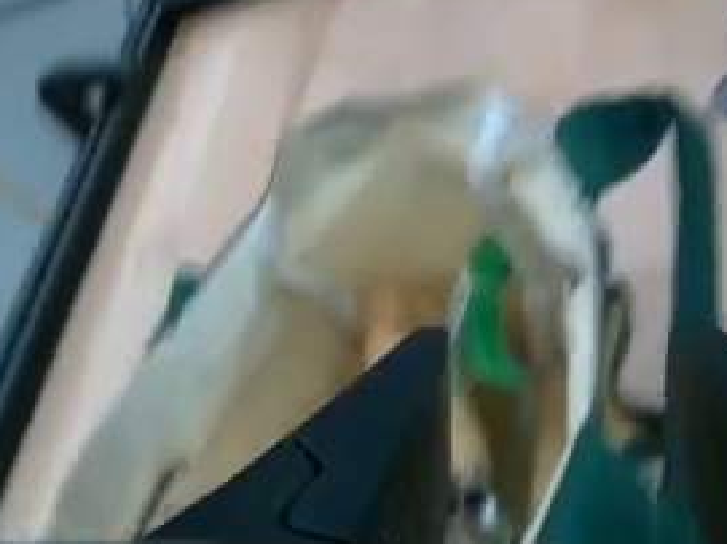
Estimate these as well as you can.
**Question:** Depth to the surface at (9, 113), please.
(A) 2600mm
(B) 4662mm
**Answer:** (A) 2600mm

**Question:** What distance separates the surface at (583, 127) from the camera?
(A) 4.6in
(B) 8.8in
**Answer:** (B) 8.8in

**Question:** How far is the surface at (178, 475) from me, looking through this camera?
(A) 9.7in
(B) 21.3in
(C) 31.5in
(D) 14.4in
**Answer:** (A) 9.7in

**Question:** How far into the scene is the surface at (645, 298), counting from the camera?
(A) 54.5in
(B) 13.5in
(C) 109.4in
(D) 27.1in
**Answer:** (B) 13.5in

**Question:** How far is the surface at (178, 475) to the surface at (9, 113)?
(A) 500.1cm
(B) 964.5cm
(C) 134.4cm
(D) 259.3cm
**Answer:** (D) 259.3cm

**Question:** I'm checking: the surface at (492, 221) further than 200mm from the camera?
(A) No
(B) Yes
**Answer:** (B) Yes

